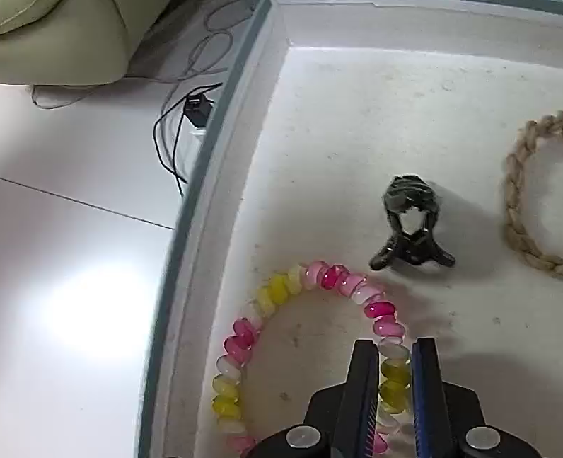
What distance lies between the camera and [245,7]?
3.404 ft

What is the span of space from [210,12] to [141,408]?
1151 mm

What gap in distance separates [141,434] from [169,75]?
1039 millimetres

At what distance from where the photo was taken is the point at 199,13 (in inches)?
42.58

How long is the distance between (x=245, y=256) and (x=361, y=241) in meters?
0.042

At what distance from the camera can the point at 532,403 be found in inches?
4.40

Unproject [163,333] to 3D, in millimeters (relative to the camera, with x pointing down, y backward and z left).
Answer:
(30, -126, 36)

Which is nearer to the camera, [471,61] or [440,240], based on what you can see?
[440,240]

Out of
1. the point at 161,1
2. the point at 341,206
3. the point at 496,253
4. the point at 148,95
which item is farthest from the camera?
the point at 148,95

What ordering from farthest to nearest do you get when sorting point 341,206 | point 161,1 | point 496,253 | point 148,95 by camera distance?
point 148,95
point 161,1
point 341,206
point 496,253

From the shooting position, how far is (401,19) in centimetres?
16.0

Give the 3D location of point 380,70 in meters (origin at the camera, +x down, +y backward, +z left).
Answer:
(-0.067, -0.173, -0.039)

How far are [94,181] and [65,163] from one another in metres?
0.147

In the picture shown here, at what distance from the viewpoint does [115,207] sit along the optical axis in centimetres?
93.6

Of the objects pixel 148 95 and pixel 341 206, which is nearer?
pixel 341 206

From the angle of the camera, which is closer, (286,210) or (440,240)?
(440,240)

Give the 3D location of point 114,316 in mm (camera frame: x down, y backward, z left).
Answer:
(172, -851, 355)

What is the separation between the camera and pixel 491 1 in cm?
13.8

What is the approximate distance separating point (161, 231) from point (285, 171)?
752 millimetres

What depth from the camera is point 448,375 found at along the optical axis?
12.3 centimetres

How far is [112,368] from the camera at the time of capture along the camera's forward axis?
2.679 ft

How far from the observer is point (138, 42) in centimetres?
86.4
